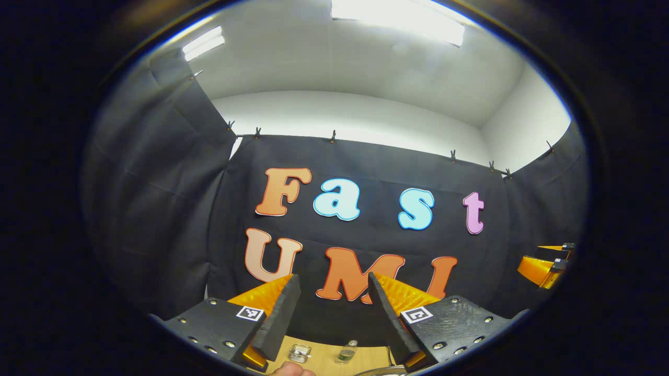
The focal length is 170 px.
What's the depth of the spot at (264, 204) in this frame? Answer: 66.0 centimetres.
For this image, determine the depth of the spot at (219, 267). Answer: 58.5 centimetres.
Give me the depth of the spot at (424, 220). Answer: 58.0 centimetres.
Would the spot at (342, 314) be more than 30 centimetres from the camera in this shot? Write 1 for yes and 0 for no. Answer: 1
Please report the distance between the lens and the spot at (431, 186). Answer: 63.7 centimetres.
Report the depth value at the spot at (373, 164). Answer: 70.2 centimetres.
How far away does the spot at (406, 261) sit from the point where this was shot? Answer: 53.3 centimetres.
